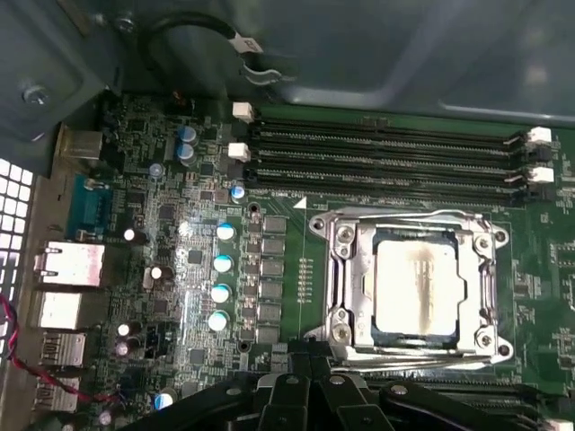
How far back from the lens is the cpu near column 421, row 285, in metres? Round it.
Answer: 0.17 m
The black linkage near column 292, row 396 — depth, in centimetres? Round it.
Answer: 10 cm
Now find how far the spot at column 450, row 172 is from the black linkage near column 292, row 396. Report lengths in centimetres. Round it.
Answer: 14 cm
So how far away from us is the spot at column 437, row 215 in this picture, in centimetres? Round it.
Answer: 18 cm
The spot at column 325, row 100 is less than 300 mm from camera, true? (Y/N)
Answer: Y
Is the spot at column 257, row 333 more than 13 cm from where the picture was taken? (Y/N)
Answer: Y
